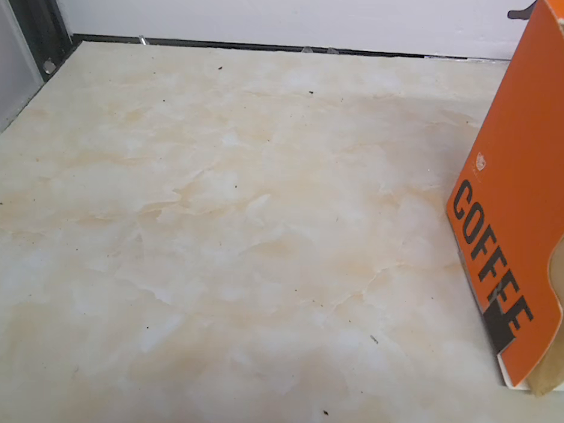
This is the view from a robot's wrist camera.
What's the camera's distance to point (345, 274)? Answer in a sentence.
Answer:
Looking through the camera, point (345, 274) is about 21.6 centimeters away.
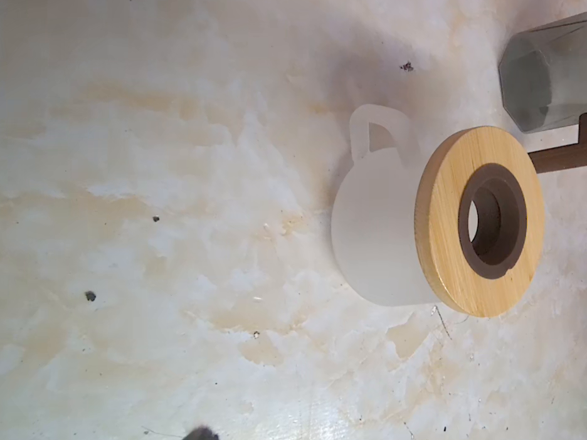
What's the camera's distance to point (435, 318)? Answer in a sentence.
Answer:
Looking through the camera, point (435, 318) is about 32.5 centimeters away.
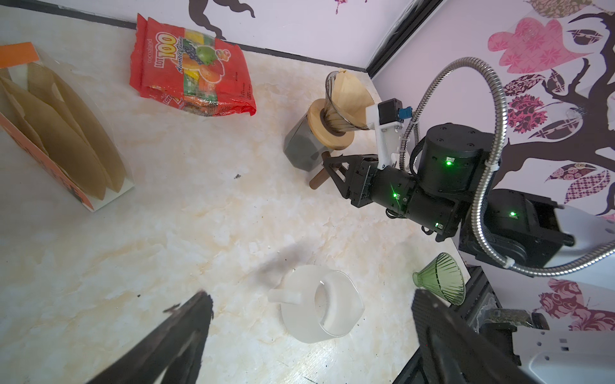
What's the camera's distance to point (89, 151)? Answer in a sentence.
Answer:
Looking through the camera, point (89, 151) is about 23.3 centimeters away.
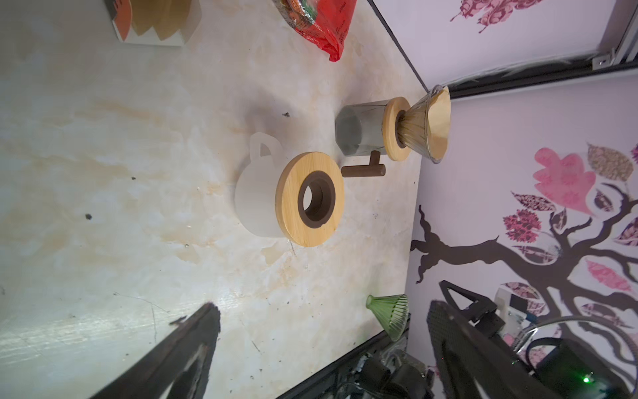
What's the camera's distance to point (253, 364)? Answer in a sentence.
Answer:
Looking through the camera, point (253, 364) is about 31.9 centimeters away.
